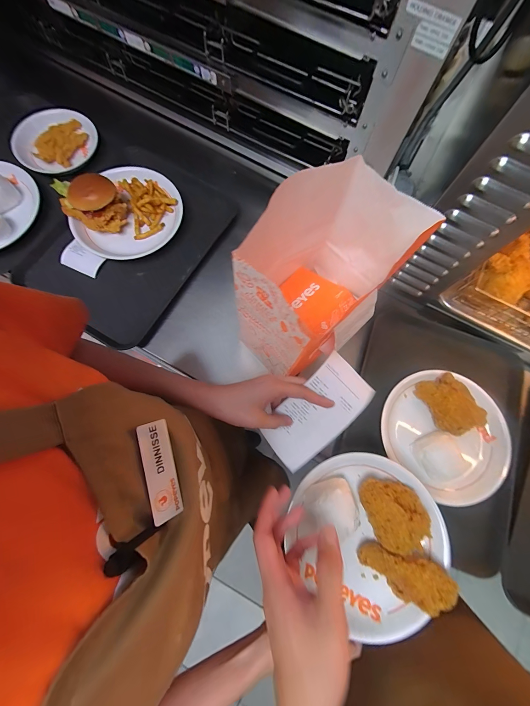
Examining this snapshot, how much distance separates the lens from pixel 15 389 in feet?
0.558

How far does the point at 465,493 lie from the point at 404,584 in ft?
0.677

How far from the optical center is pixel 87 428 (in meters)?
0.195

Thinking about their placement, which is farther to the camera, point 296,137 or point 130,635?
point 296,137

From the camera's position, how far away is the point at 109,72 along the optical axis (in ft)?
2.120

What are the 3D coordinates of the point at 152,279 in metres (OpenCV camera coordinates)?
(-0.234, -0.153, 0.600)

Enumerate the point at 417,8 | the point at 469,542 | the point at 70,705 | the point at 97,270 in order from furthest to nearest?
the point at 97,270 → the point at 469,542 → the point at 417,8 → the point at 70,705

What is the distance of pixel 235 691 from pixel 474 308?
0.677m

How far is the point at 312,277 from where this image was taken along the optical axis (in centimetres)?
52.3

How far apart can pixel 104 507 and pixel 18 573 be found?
4.9 cm

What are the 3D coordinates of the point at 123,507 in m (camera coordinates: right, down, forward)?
(-0.100, 0.109, 0.203)

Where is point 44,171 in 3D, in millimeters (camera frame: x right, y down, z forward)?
(-469, -386, 613)

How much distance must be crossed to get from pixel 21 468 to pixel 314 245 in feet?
1.532

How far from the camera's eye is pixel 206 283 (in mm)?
591

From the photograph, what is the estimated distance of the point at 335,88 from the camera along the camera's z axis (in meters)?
0.482

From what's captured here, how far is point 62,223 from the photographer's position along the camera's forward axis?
579mm

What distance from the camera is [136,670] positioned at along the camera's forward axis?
0.574 feet

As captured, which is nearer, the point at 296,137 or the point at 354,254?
the point at 354,254

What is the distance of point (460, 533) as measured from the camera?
486 millimetres

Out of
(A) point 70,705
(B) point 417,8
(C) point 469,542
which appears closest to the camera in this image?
(A) point 70,705

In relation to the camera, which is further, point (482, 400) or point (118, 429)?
point (482, 400)

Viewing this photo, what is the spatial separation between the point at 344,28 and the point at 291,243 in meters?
0.296

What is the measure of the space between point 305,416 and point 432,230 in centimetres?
26.0
